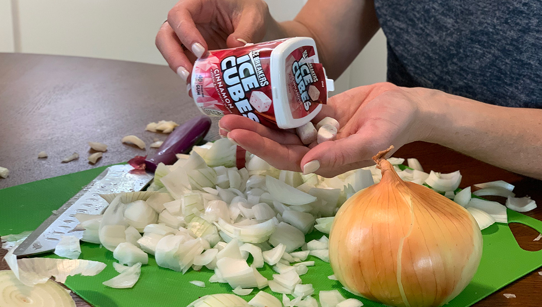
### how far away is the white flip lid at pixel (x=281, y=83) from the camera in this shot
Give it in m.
It's roughly 0.421 m from the lens.

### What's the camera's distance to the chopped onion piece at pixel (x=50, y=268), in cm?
Close to 43.0 cm.

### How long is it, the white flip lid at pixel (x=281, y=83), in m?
Somewhere around 0.056 m.

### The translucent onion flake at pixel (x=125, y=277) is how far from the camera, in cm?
42.9 cm from the camera.

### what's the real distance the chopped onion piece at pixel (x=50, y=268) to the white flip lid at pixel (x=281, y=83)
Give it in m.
approx 0.189 m

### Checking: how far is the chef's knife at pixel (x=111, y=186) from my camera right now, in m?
The camera is 0.532 m from the chef's knife at pixel (x=111, y=186).

